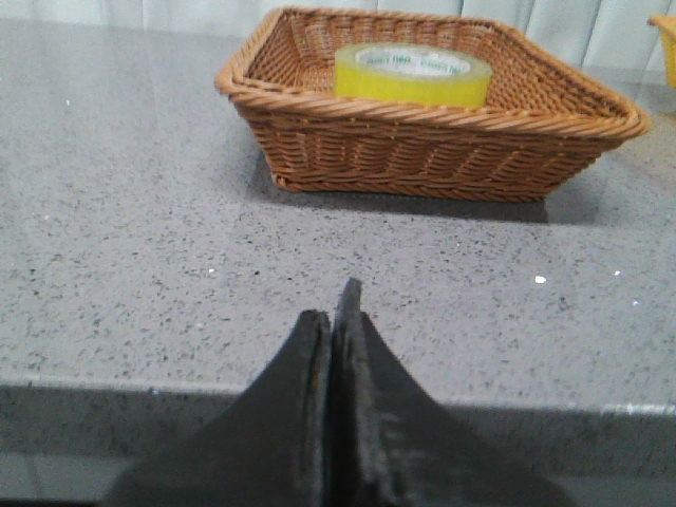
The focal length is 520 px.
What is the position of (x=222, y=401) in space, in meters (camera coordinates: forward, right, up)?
(0.182, -0.041, -0.060)

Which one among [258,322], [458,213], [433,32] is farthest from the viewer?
[433,32]

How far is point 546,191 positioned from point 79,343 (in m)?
0.264

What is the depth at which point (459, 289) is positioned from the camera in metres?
0.243

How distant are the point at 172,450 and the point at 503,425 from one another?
0.512ft

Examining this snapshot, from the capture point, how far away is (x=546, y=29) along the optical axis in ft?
2.421

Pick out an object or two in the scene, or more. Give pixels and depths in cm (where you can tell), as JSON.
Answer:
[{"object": "brown basket", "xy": [424, 160], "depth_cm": 29.1}, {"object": "tape", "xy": [413, 73]}]

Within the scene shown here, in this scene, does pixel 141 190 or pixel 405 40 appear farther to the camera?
pixel 405 40

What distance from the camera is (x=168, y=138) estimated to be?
0.377 meters

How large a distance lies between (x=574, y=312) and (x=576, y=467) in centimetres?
6.7

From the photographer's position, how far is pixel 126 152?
1.151 ft

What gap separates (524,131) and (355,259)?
0.108m

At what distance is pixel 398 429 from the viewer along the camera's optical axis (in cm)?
6.5

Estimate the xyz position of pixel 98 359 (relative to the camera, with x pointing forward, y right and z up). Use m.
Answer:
(0.188, -0.087, -0.047)

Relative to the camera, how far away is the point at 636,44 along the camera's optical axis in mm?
743

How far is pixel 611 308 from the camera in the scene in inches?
9.42

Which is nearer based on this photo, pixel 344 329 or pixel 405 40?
pixel 344 329

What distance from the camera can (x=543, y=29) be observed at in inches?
29.05
